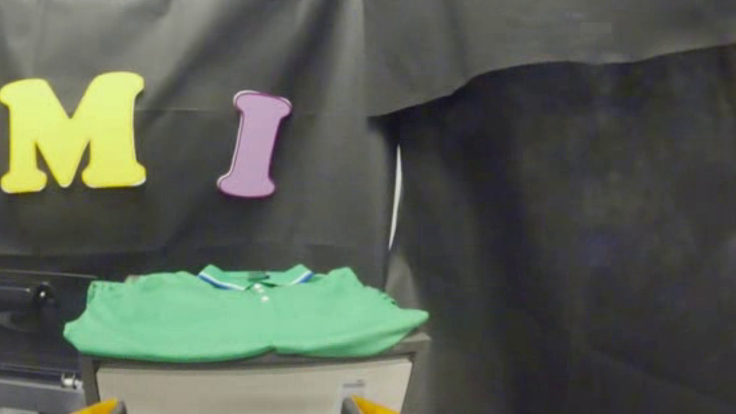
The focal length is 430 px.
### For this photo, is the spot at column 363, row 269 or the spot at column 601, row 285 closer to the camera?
spot at column 601, row 285

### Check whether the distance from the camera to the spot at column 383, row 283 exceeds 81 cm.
yep

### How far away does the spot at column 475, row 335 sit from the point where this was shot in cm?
84.2

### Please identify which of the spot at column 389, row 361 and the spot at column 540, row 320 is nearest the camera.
spot at column 389, row 361

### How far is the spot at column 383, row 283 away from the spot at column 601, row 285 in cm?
62.1

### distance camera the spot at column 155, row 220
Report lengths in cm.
91.1

